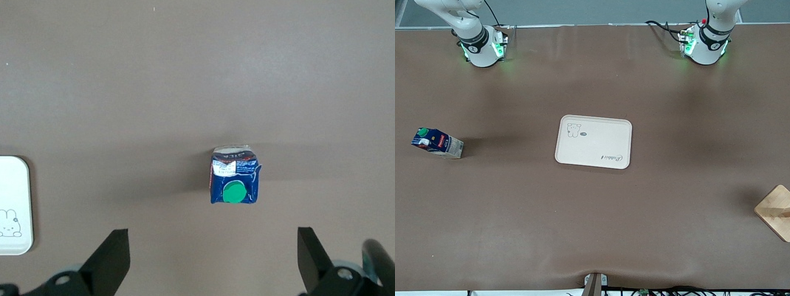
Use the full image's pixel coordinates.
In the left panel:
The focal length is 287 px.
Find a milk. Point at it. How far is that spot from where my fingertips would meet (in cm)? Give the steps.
Where the fingertips would meet: at (213, 232), depth ≈ 16.4 cm
Milk: at (235, 184), depth ≈ 40.4 cm
Forward = object depth − fingertip depth = 40.4 − 16.4 = 24.0 cm
Right of the fingertips ≈ 1.5 cm
Down from the fingertips ≈ 1.8 cm
Total distance = √(forward² + right² + down²) = √(24.0² + 1.5² + 1.8²) = 24.1 cm
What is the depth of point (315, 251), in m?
0.125
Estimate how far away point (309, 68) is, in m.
0.588
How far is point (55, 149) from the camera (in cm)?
60.9
